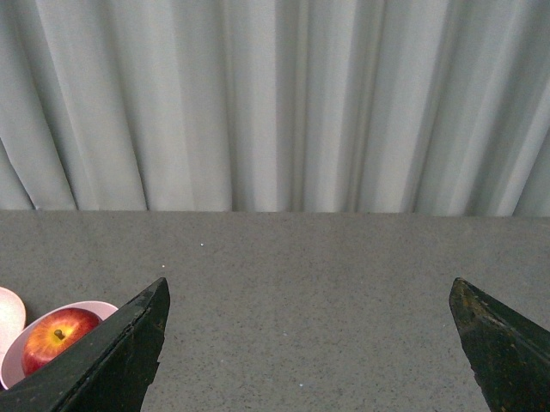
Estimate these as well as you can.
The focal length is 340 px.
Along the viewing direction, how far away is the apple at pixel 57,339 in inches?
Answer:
13.5
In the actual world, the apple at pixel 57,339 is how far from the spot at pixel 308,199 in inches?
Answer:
20.0
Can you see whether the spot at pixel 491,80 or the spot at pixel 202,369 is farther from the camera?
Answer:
spot at pixel 491,80
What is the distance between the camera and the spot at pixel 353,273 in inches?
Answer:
21.3
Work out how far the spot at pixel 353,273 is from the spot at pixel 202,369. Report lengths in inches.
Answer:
10.6
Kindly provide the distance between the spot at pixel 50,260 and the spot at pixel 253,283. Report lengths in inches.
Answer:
13.6
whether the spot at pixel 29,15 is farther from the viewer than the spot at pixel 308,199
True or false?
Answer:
false
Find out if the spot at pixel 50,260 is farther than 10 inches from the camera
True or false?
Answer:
true
